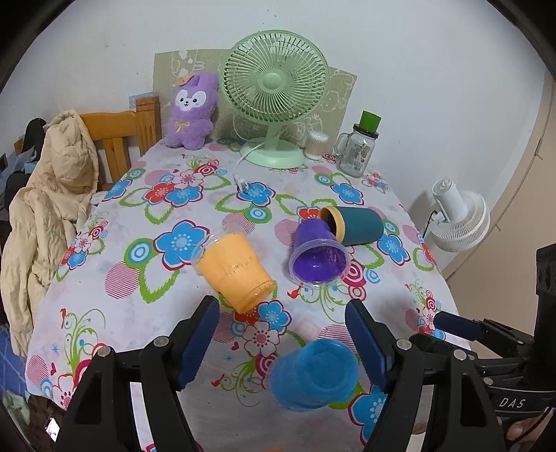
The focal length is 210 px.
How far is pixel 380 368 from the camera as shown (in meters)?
0.066

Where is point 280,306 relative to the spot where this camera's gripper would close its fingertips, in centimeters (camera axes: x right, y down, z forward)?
(0.1, 4.3, 12.5)

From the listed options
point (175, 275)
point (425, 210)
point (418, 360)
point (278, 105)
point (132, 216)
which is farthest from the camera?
point (425, 210)

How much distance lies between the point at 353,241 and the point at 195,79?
1.856ft

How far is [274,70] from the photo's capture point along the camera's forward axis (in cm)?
29.8

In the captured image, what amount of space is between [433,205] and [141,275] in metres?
1.082

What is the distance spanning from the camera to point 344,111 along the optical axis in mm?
542

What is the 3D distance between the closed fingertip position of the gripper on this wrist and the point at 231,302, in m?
0.103

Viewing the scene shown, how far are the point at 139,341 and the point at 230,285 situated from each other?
0.130 m

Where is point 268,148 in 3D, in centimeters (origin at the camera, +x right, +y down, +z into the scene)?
(-3.1, -24.3, 51.7)

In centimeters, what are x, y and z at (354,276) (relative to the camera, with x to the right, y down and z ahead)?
(11.3, 5.2, 30.8)

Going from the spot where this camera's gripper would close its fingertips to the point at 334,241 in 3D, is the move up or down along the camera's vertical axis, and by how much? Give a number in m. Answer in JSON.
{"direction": "up", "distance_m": 0.036}

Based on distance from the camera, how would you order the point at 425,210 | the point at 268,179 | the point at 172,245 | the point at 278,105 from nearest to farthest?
the point at 172,245 < the point at 278,105 < the point at 268,179 < the point at 425,210

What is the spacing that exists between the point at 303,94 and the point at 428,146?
0.582 metres

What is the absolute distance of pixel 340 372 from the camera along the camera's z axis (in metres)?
0.137

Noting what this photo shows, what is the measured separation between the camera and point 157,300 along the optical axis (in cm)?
22.4

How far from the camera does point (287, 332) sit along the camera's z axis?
233mm

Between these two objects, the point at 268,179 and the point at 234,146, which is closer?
the point at 268,179

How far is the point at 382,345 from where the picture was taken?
0.074 m

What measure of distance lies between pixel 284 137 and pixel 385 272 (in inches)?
19.48

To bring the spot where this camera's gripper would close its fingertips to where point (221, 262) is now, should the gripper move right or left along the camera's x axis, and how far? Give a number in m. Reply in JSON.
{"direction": "left", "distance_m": 0.059}

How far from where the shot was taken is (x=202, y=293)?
0.246 meters

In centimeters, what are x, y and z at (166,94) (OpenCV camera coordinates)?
(-34.0, -44.4, 45.7)

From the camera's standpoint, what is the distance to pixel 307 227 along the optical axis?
28.4cm

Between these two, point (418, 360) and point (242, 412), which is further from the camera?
point (242, 412)

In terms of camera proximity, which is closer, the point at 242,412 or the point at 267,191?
the point at 242,412

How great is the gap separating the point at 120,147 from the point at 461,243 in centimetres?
124.0
